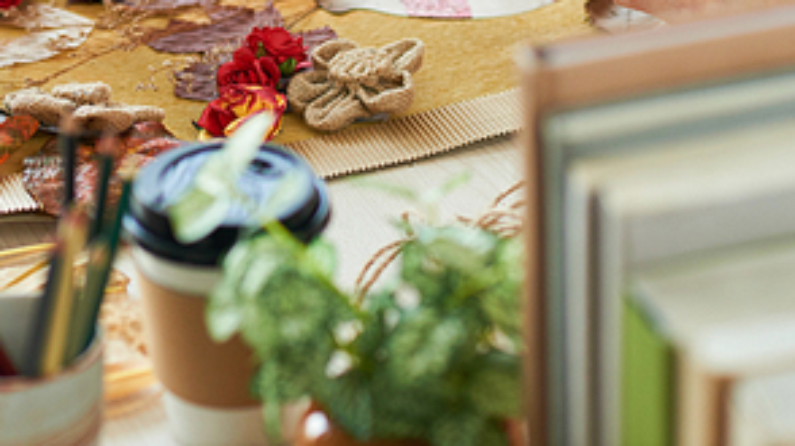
longest dimension the blue lid at <239, 220>
A. 16 centimeters
B. 9 centimeters
-> B
